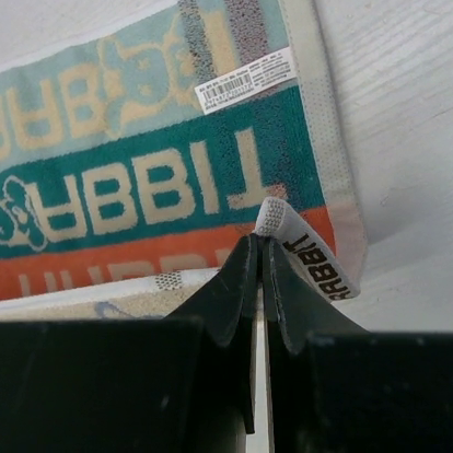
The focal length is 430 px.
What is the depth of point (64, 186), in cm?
27.7
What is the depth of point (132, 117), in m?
0.25
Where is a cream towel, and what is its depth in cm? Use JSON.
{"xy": [125, 190], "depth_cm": 26.0}
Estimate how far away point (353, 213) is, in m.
0.21
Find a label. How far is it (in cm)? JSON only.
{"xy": [245, 79], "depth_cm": 22.0}
